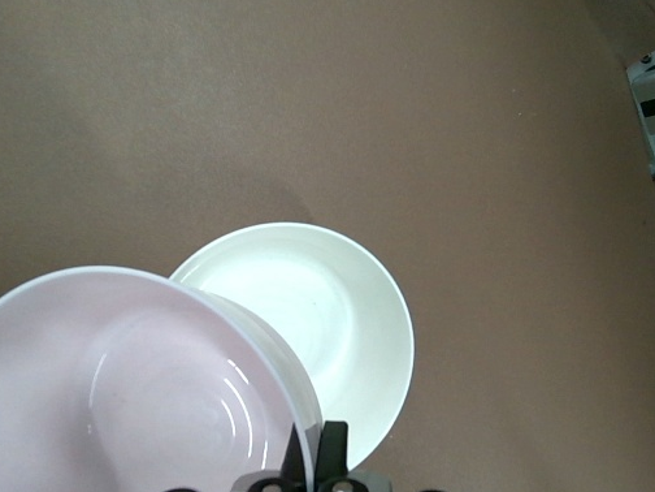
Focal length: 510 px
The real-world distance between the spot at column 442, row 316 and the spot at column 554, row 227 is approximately 9.4 cm.
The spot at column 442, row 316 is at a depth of 28.8 cm.
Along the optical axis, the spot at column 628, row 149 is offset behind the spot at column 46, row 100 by 9.6 cm.
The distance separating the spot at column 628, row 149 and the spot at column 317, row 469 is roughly 30.4 cm.
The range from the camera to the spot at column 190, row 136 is 24.4 cm.
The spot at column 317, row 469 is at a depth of 12.8 cm.
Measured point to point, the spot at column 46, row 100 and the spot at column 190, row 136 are 6.1 cm apart.
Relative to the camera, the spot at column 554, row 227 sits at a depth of 30.8 cm.
